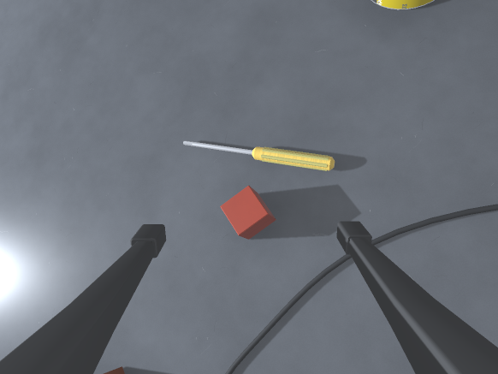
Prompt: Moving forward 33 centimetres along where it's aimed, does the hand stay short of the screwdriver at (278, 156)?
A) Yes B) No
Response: B

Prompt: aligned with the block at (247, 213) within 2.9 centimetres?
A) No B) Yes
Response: A

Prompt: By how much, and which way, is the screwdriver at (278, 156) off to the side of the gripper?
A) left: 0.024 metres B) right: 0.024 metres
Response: B

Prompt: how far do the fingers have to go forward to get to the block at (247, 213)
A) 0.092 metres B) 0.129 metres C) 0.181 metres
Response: B

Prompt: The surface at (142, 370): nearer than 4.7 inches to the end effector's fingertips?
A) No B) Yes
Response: A

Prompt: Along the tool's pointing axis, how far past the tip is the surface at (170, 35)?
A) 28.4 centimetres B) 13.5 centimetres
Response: A

